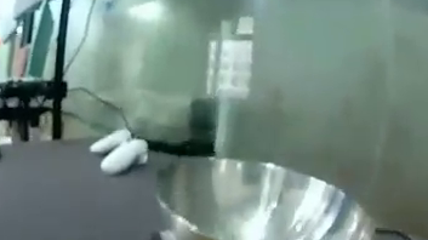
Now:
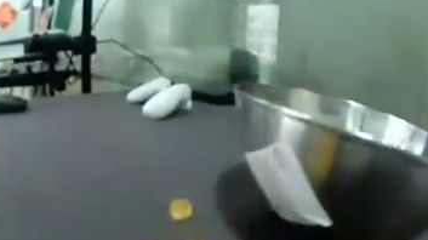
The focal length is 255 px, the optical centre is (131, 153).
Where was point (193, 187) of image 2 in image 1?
out of view
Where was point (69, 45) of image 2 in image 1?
[42, 91]
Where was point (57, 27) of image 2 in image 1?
[31, 73]
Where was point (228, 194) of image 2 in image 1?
out of view
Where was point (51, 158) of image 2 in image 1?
[19, 211]
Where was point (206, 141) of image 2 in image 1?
[155, 195]
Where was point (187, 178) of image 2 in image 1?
[129, 235]
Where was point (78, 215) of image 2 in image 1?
out of view
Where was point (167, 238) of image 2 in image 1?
out of view
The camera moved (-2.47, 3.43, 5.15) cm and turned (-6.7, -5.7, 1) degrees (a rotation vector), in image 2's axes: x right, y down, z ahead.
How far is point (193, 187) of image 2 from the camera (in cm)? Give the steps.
Match in image 1: out of view, so can't triangulate
Depth by eye ≈ 21.3 cm
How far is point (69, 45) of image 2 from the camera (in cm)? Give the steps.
Match in image 1: (42, 91)
Lens distortion: too large to triangulate
Depth by eye ≈ 69.4 cm
